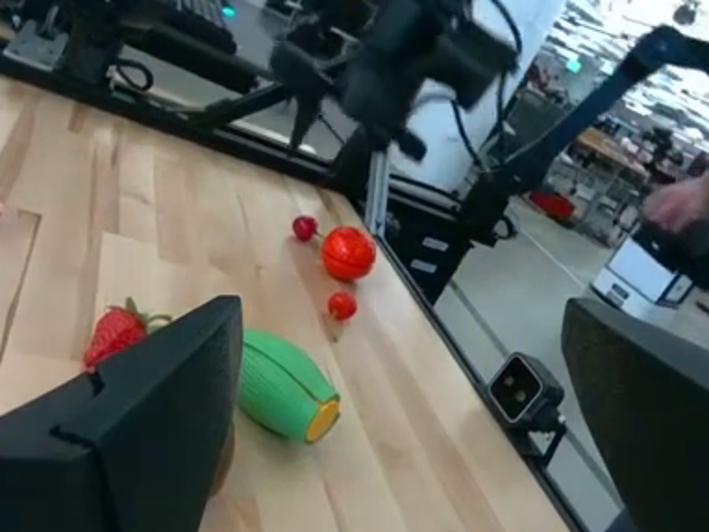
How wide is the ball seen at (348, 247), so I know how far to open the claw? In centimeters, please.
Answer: Roughly 5.2 cm.
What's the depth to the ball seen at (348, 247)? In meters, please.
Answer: The ball seen at (348, 247) sits about 0.593 m away.
